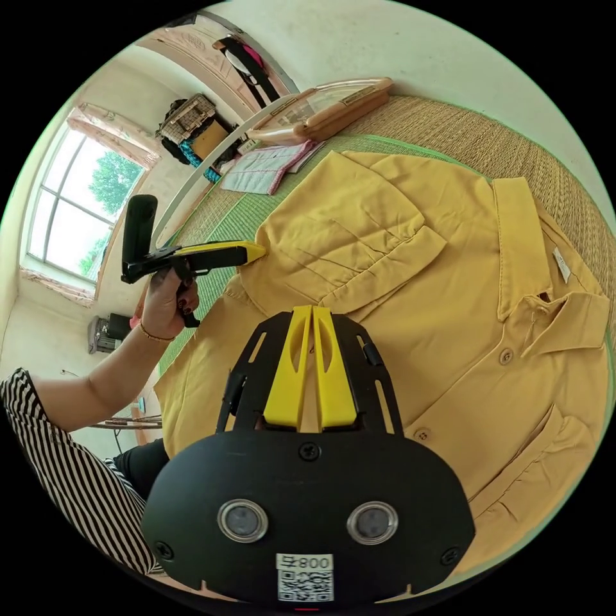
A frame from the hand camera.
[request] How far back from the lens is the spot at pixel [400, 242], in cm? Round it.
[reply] About 18 centimetres
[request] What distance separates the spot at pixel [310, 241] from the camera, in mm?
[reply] About 240 millimetres
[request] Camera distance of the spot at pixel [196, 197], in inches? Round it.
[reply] About 81 inches
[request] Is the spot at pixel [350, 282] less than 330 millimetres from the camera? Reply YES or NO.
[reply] YES
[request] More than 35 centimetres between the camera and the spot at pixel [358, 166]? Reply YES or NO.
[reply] NO
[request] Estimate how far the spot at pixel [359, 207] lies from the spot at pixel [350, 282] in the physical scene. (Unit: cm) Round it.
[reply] About 11 centimetres
